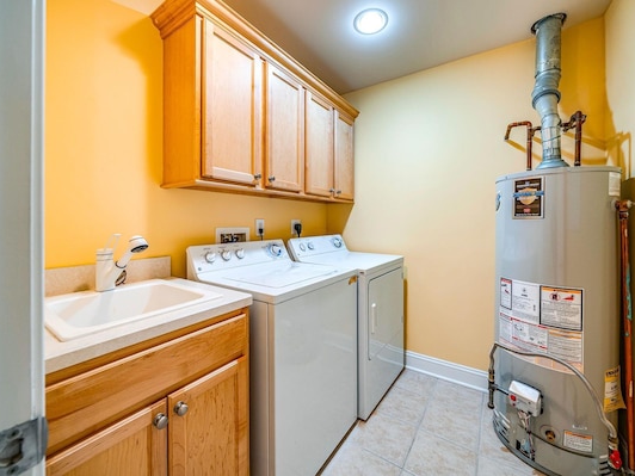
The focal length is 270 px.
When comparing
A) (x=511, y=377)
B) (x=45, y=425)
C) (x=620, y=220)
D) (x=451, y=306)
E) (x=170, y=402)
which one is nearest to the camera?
(x=45, y=425)

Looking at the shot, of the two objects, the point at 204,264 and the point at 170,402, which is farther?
the point at 204,264

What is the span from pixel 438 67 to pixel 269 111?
1.43 meters

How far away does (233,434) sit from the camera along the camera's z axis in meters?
1.02

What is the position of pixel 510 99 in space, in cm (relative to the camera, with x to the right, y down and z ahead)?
(132, -95, 182)

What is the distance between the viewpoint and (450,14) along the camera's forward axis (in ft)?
5.17

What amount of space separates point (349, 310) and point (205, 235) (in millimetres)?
980

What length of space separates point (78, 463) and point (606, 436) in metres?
2.00

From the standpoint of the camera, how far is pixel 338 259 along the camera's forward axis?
208cm

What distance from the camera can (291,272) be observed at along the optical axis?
1.52 meters

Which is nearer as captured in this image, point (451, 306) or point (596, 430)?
point (596, 430)

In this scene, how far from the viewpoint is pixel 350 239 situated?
8.46 feet

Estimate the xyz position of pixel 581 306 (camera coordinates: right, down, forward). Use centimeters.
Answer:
(122, 31, 122)

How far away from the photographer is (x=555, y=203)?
128 centimetres

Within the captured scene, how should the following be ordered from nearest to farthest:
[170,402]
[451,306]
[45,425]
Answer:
1. [45,425]
2. [170,402]
3. [451,306]

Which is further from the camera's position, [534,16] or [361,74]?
[361,74]

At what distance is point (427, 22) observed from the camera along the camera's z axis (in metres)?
1.64

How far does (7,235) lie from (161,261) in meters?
1.25

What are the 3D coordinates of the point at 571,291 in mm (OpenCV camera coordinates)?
(1186, 251, 1239)

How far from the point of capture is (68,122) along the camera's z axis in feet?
3.89

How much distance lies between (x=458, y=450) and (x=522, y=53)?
2.47 m

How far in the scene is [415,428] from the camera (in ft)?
5.23

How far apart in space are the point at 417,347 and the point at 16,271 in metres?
2.38
